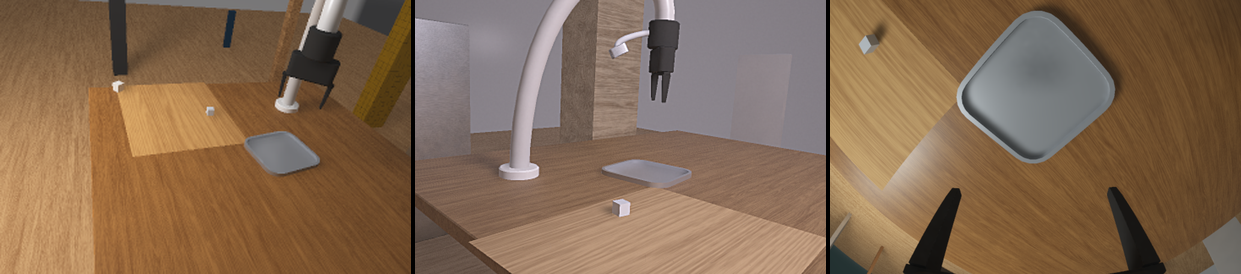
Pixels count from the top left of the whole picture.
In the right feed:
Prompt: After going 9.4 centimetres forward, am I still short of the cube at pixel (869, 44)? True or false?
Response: true

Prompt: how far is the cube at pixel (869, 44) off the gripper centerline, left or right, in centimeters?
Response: left by 25.4

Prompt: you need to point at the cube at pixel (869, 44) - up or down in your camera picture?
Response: up

